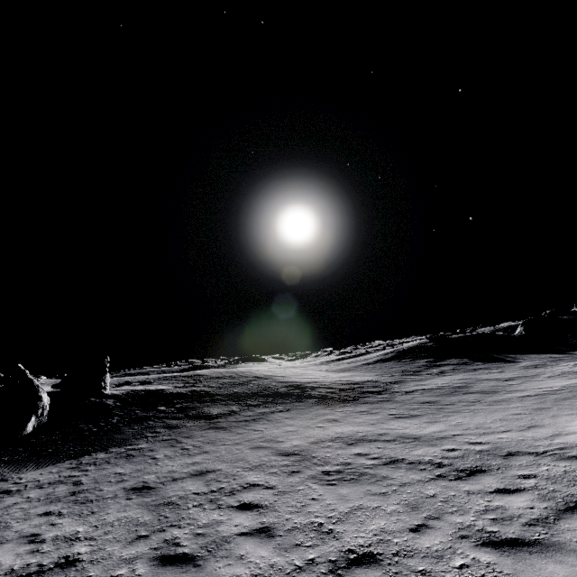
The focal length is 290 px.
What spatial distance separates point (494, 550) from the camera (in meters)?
4.49

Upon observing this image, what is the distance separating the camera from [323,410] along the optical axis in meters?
15.7

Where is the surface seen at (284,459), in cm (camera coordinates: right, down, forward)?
(-14, 576, 973)

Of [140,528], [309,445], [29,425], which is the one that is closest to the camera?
[140,528]

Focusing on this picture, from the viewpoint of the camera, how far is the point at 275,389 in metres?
21.3

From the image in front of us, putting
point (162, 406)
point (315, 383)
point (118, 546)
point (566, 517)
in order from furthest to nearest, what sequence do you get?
1. point (315, 383)
2. point (162, 406)
3. point (118, 546)
4. point (566, 517)

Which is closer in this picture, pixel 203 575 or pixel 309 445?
pixel 203 575

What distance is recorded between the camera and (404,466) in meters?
8.03

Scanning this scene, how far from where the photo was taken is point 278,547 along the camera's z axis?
536 centimetres

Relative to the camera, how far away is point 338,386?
21.3 meters

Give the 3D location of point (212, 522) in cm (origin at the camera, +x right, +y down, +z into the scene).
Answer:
(-173, 531, 654)

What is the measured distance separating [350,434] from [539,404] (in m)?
7.76

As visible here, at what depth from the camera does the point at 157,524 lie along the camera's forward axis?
6762 millimetres

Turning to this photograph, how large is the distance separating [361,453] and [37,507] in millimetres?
9940

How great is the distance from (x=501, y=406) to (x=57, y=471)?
1845cm

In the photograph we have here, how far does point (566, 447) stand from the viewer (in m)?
7.53

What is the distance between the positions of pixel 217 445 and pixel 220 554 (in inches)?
273

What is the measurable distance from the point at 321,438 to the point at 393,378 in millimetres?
13634

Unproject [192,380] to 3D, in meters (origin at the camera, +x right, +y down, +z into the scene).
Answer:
(-9.00, 8.66, 27.05)

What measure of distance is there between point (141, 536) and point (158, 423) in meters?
10.8

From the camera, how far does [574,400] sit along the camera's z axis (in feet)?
37.2

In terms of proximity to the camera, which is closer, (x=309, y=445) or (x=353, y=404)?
(x=309, y=445)
